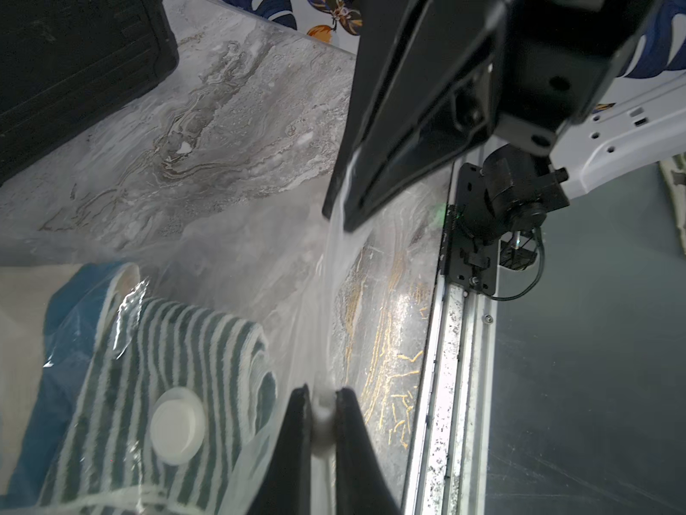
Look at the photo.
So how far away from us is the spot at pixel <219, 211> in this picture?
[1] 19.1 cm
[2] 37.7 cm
2
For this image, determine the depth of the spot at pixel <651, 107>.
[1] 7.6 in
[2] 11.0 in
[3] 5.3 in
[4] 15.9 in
2
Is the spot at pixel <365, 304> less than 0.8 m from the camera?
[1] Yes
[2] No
1
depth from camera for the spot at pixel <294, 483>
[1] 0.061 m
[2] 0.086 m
1
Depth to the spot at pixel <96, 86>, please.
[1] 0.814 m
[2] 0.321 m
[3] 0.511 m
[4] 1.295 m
2
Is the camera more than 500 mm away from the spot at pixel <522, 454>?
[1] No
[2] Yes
1
